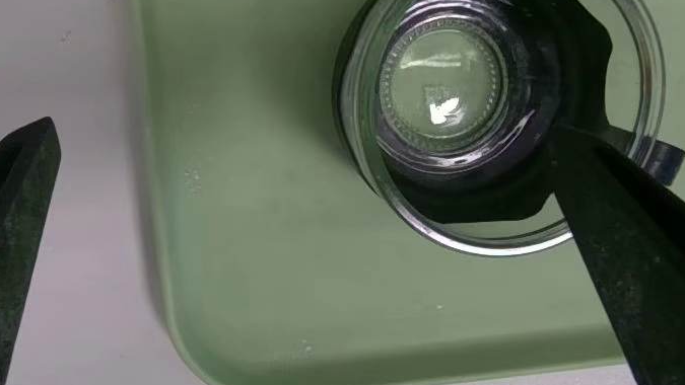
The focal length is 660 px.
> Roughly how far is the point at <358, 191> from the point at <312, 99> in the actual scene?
0.03 meters
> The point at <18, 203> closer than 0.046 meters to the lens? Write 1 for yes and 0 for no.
0
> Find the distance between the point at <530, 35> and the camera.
0.19 meters
